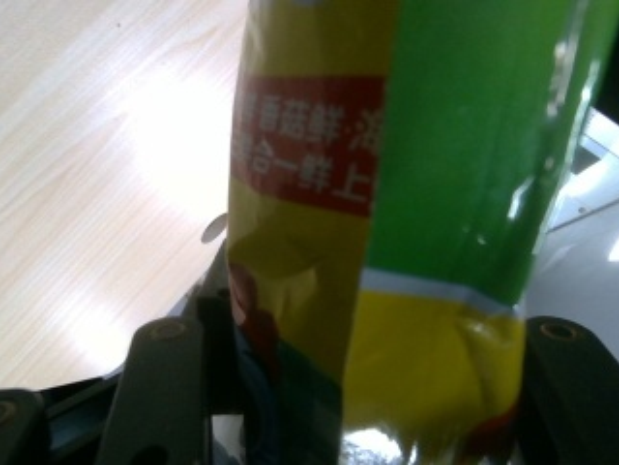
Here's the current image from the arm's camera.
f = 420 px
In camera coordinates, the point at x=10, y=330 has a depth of 15.6 inches.
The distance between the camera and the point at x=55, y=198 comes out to 12.2 inches.
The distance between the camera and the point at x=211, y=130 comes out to 16.1 inches.
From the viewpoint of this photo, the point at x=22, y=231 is 12.1 inches away.
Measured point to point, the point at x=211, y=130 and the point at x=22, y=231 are 7.3 inches apart.
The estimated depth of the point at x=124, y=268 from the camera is 19.2 inches.
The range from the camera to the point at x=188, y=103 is 13.8 inches.
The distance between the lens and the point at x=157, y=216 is 17.9 inches.
